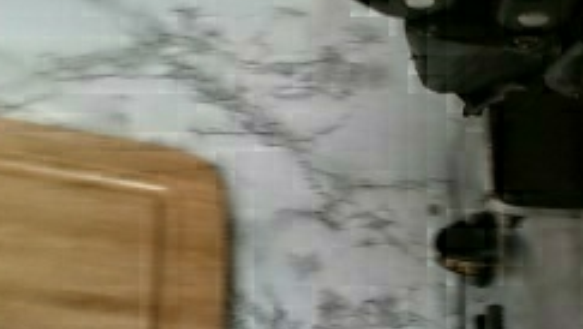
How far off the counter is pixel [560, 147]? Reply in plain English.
Measured up from the counter, pixel [560, 147] is at 14.5 cm.
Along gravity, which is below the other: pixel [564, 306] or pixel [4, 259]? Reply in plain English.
Of pixel [564, 306] and pixel [4, 259], pixel [4, 259] is lower.
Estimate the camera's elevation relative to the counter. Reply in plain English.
The camera is 30.5 cm above the counter.
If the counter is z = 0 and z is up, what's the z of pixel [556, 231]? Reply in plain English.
Pixel [556, 231] is 11.2 cm above the counter.
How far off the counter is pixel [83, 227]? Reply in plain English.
Measured up from the counter, pixel [83, 227] is at 2.0 cm.
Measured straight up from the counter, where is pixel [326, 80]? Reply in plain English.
Relative to the counter, the height of pixel [326, 80] is 0.0 cm.
